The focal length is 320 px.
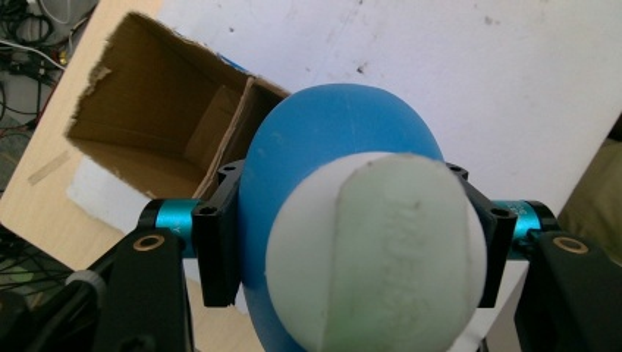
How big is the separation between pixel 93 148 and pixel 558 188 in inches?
16.89

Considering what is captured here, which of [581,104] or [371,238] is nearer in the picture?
[371,238]

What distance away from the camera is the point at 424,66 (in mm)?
345

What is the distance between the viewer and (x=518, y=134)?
33.6 cm

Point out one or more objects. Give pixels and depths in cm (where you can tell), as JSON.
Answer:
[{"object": "box", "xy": [157, 125], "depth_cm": 30.2}, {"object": "bottle", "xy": [345, 191]}]

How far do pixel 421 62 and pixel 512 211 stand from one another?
0.993 feet

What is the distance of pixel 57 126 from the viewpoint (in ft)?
1.34

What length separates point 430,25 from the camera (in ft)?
1.13

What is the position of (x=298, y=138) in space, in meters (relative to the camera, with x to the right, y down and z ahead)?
(-0.003, -0.010, 0.083)

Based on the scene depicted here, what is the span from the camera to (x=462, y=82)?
341 mm

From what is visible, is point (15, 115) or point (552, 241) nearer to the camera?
point (552, 241)

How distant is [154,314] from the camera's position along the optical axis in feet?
0.18

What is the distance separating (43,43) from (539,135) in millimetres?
1488

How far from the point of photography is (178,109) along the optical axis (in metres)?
0.32

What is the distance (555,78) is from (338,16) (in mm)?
240

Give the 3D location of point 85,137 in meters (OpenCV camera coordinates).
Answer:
(-0.163, -0.028, 0.228)

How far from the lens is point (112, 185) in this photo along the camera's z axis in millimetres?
386

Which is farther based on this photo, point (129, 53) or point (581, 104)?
point (581, 104)
